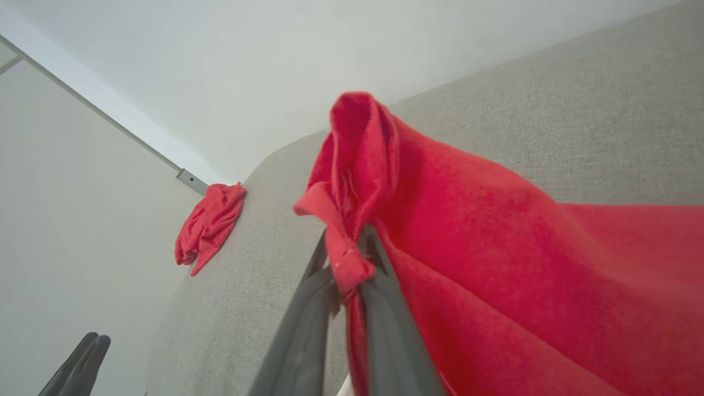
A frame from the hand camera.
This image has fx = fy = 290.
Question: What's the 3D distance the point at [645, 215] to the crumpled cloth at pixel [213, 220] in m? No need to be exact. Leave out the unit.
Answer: 0.51

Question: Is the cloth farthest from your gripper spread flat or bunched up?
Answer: It is bunched up.

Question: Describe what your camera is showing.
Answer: A gripper is at a red cloth over a grey fabric-like surface, with another red cloth lying farther back near a pale wall.

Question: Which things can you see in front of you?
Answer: Two red cloths, a grey fabric-like surface, a white wall and gripper fingers.

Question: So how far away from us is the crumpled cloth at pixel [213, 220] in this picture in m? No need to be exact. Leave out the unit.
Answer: 0.48

